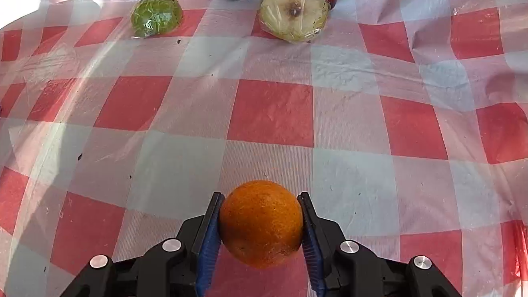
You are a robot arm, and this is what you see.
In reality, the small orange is 3 cm wide.
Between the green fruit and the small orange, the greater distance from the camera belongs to the green fruit.
